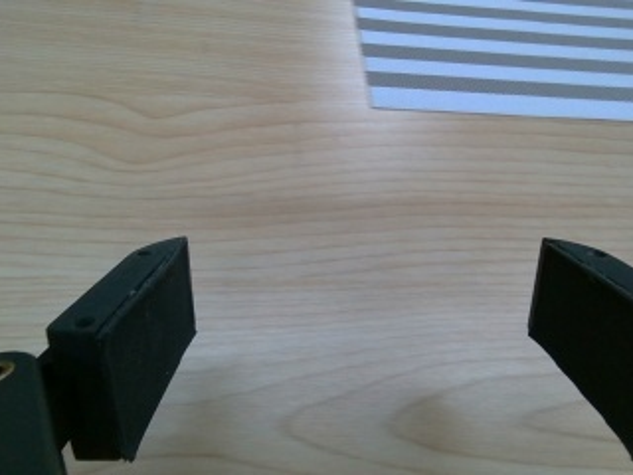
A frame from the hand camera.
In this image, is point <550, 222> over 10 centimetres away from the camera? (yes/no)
Yes
